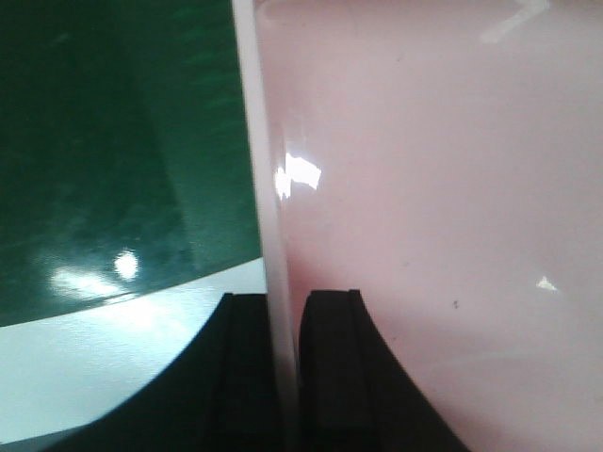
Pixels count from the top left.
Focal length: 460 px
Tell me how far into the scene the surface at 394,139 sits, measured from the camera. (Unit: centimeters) 19.4 cm
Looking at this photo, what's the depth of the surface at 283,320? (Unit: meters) 0.093 m
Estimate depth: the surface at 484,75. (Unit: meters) 0.196 m
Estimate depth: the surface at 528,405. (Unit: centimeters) 19.4 cm
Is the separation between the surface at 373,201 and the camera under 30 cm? Yes
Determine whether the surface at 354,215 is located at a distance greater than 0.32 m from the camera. No
